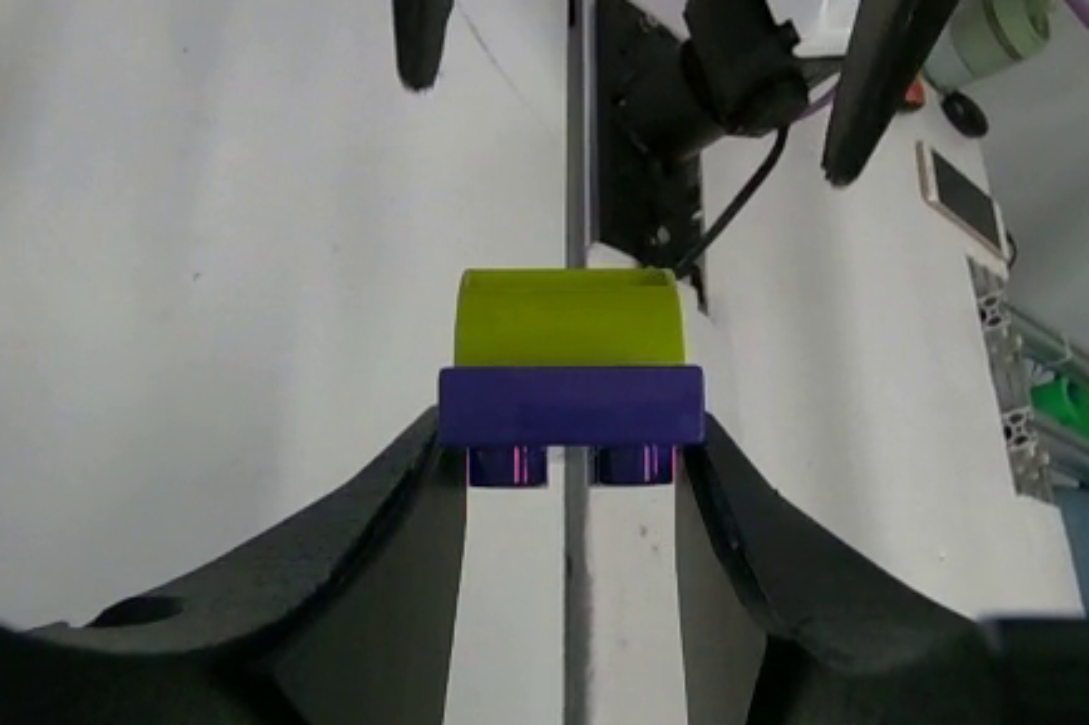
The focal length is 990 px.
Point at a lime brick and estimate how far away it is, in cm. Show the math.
Location: (565, 314)
Opposite edges: (457, 317), (681, 317)
Size in pixels = 681 - 457 = 224 px
Physical size: about 3.0 cm
Distance from the camera = focal length * physical size / size in pixels = 990 * 3.0 / 224 = 13.3 cm
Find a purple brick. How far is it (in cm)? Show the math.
Location: (568, 405)
Opposite edges: (440, 409), (703, 406)
Size in pixels = sqrt((703 - 440)^2 + (409 - 406)^2) = 263 px
Physical size: about 3.1 cm
Distance from the camera = focal length * physical size / size in pixels = 990 * 3.1 / 263 = 11.7 cm
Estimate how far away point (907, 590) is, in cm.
8.2
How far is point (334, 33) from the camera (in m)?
0.486
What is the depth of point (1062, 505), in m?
0.925
